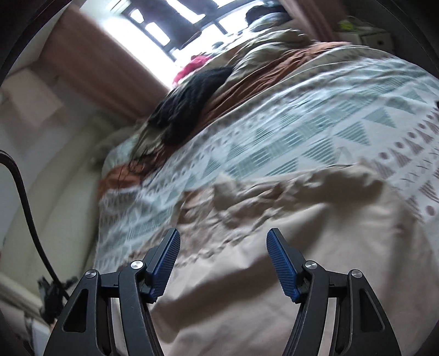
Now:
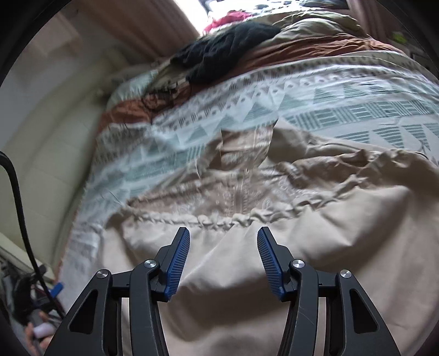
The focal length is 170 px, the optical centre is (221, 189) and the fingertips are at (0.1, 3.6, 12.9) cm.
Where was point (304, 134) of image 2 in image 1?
[236, 183]
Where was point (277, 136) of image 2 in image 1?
[216, 191]
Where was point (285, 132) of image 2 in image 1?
[220, 186]
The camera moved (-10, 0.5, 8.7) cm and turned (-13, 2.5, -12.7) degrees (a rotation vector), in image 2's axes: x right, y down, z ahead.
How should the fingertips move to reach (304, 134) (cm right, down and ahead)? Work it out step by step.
Match in image 1: (236, 183)
Lens distortion: too large to triangulate
Estimated depth ≈ 22.3 cm
Right of the camera ≈ 12.5 cm
Down from the camera ≈ -8.3 cm
From the fingertips = (right, down, depth) − fingertips = (12.5, -8.3, 22.3) − (0.1, 3.6, 12.9) = (12.4, -11.9, 9.4) cm
Between the fingers? no
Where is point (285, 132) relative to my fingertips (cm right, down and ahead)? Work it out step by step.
Match in image 1: (220, 186)
Lens distortion: too large to triangulate
Estimated depth ≈ 23.1 cm
Right of the camera ≈ 9.5 cm
Down from the camera ≈ -8.5 cm
From the fingertips = (right, down, depth) − fingertips = (9.5, -8.5, 23.1) − (0.1, 3.6, 12.9) = (9.4, -12.1, 10.2) cm
Between the fingers? no
